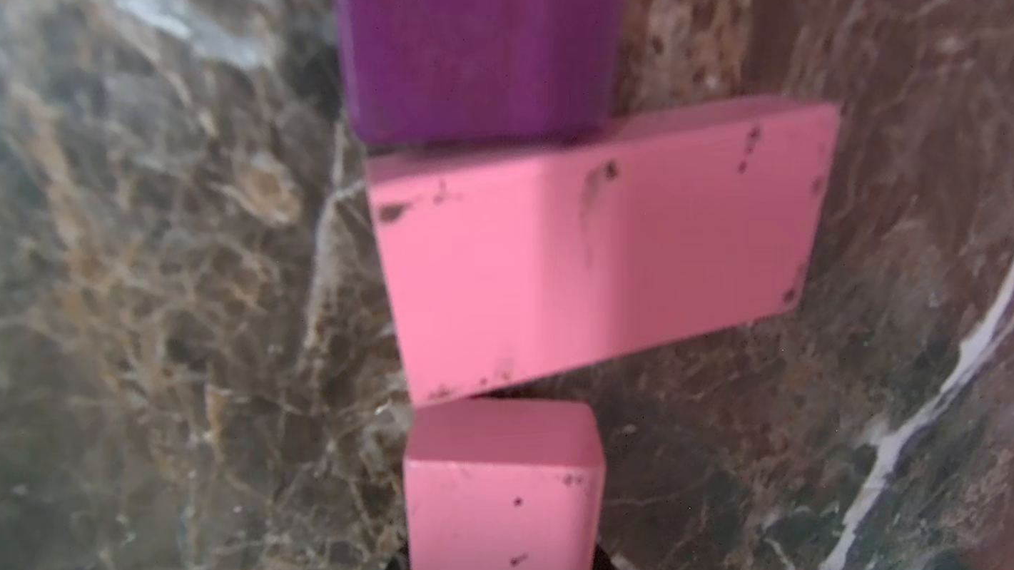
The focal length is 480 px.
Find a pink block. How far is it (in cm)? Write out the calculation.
Pixel: (561, 257)
Edge pixels: (598, 132), (639, 349)
Size in the image = sqrt((639 - 598)**2 + (349 - 132)**2) = 221 px
Physical size ~ 3.0 cm
Distance from the camera = focal length * physical size / size in the image = 480 * 3.0 / 221 = 6.5 cm
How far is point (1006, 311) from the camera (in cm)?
11.6
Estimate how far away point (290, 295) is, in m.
0.069
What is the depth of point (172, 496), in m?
0.077
